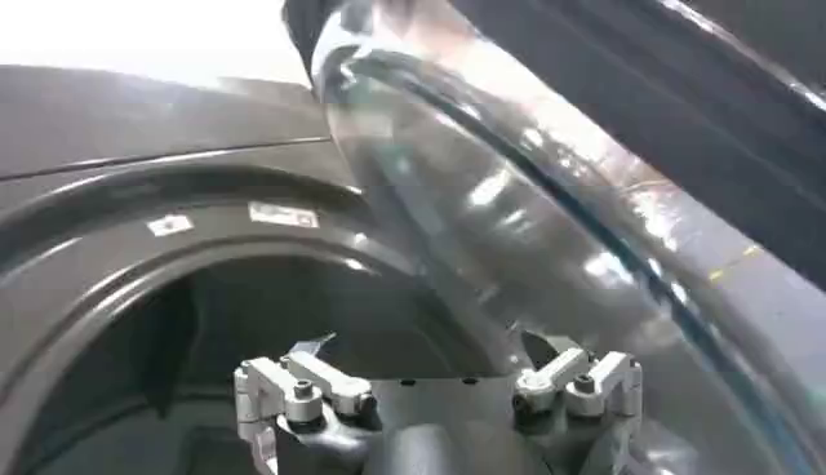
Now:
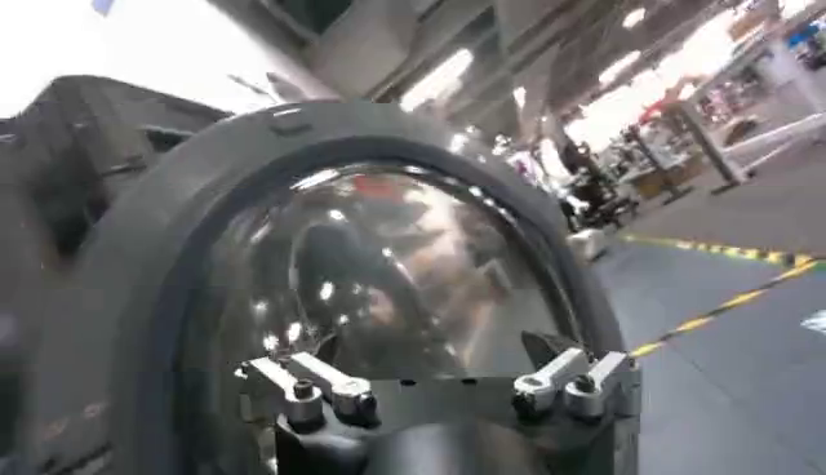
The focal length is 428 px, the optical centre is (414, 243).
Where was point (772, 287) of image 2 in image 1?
out of view
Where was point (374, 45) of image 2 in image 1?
out of view
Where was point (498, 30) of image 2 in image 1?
out of view
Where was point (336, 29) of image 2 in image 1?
out of view
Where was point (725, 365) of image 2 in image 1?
out of view
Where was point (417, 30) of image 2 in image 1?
out of view
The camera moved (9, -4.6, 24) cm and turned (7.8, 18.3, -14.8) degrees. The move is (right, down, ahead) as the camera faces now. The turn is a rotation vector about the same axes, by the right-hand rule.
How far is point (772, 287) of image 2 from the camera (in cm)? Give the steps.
In image 1: out of view, so can't triangulate
Depth by eye ≈ 124.7 cm
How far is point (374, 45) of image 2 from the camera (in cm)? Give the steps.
In image 1: out of view, so can't triangulate
Depth by eye ≈ 511.7 cm
